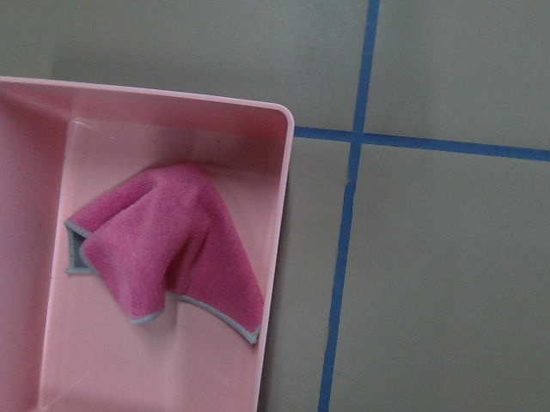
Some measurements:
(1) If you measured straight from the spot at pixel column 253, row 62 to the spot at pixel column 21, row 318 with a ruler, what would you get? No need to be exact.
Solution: 33 cm
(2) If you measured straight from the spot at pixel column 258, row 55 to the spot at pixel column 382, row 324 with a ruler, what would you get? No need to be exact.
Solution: 29 cm
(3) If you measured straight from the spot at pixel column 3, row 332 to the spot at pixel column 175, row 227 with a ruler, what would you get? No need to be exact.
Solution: 18 cm
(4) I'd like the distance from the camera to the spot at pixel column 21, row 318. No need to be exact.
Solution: 37 cm
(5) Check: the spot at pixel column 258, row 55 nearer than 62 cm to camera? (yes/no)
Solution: yes
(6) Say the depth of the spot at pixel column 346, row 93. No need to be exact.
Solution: 38 cm
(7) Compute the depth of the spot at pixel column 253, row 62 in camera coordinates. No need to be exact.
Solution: 39 cm
